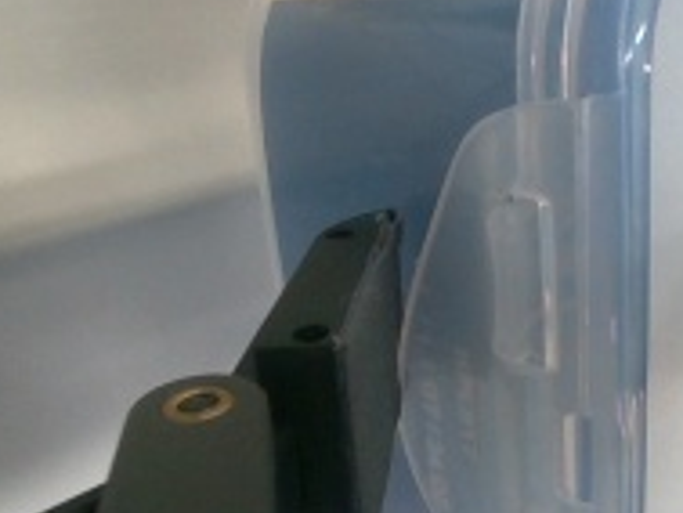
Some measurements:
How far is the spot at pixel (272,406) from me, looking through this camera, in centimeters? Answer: 8.1 cm.
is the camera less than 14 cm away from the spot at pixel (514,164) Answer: Yes.
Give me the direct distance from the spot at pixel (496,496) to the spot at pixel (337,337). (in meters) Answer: 0.047 m.
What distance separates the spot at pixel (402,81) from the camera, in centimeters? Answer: 11.3 cm.
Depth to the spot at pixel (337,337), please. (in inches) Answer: 3.2 in.
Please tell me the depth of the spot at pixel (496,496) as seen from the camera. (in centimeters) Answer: 11.2 cm.
